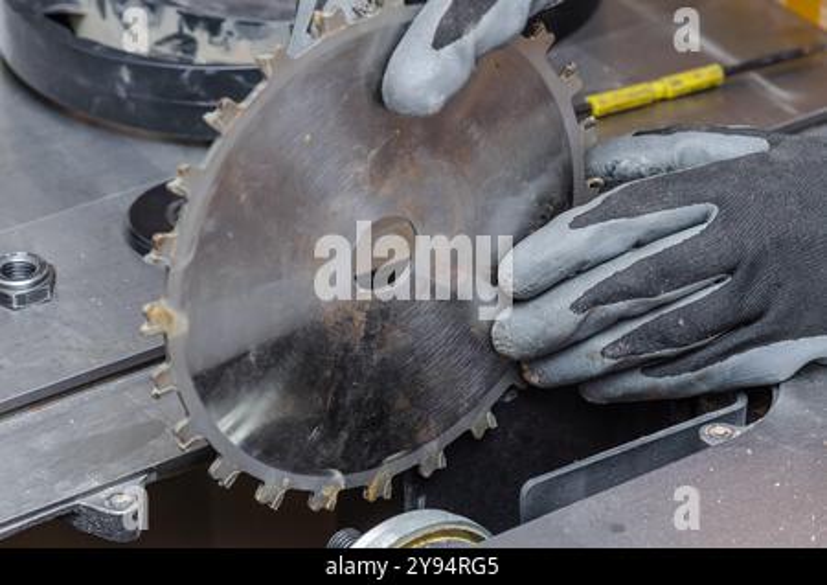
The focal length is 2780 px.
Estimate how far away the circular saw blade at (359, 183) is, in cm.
130.4
